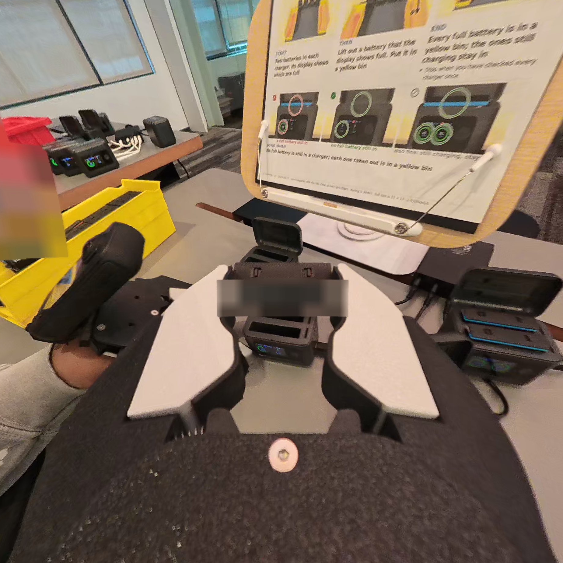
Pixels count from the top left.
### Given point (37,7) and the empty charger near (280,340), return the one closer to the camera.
empty charger near (280,340)

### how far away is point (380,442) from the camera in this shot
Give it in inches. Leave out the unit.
2.0

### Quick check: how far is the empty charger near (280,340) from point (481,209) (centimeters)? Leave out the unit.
22.0

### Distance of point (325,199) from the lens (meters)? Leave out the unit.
0.306

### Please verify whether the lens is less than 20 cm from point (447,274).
No.

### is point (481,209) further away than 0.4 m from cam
No.

